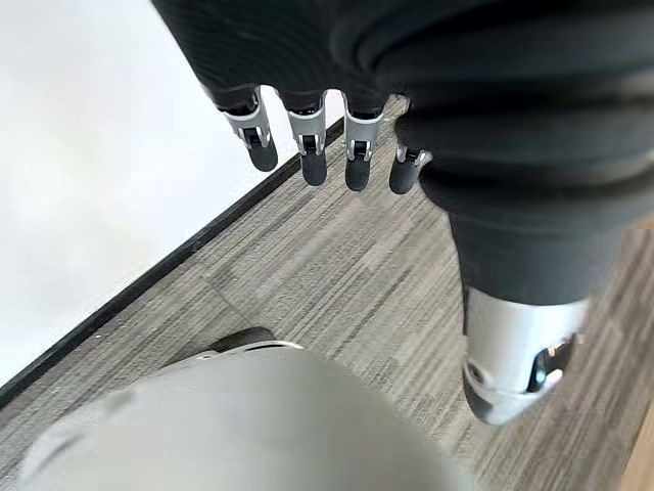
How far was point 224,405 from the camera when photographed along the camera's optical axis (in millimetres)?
171

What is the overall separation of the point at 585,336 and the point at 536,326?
41.77 inches

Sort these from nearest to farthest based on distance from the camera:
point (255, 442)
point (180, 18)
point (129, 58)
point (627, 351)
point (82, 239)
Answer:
point (180, 18) → point (255, 442) → point (129, 58) → point (82, 239) → point (627, 351)

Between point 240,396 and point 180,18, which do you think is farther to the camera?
point 240,396

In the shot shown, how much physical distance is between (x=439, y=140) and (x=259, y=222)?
602mm

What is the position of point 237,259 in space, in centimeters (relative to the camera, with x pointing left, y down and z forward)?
(18.6, -0.9, 61.3)

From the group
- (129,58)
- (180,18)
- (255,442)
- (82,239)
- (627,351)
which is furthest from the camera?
(627,351)

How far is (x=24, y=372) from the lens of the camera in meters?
0.476

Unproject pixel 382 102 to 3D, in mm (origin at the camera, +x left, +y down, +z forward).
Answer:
(-20, -66, 131)

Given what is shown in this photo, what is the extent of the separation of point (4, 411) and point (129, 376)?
171mm

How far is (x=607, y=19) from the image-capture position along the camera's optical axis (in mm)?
41

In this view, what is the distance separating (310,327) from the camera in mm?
633

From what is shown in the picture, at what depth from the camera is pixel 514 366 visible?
7.9cm

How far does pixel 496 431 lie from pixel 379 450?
29.64 inches

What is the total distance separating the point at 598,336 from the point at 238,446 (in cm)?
110.1

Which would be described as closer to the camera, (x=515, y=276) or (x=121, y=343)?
(x=515, y=276)

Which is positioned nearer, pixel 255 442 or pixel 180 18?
pixel 180 18

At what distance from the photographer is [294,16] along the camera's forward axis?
57mm

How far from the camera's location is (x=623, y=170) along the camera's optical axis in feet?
0.173

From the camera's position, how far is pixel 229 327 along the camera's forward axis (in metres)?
0.589

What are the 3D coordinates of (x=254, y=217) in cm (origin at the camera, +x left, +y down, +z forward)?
(15.8, -9.3, 63.5)

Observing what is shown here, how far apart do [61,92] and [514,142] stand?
37.8 centimetres

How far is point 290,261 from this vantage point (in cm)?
64.4
